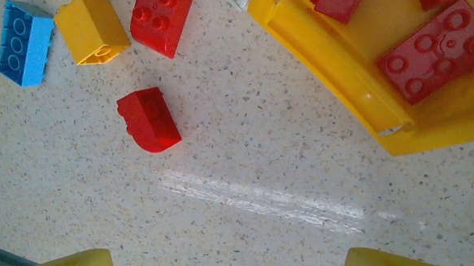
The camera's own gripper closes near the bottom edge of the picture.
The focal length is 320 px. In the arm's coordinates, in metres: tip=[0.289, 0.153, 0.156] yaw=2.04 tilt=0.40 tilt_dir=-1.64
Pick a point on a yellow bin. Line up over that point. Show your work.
Yellow bin: pixel (327, 55)
Where the gripper would land: (297, 144)
Gap right in the picture ≈ 0.019 m
Gap up in the picture ≈ 0.061 m
Picture right, in the arm's axes = (cos(yaw), sin(yaw)) = (cos(2.04), sin(2.04)) = (-0.452, 0.892)
Picture up, in the arm's axes = (-sin(yaw), cos(yaw)) = (-0.892, -0.452)
Move = gap right × picture right + gap up × picture up = 0.019 × (-0.452, 0.892) + 0.061 × (-0.892, -0.452) = (-0.063, -0.011) m
Goal = tip + move = (0.289, 0.153) + (-0.063, -0.011) = (0.226, 0.142) m
Distance to move = √((-0.063)² + (-0.011)²) = 0.064 m
Lined up already (within 0.02 m)? 0.064 ≥ 0.02, so no
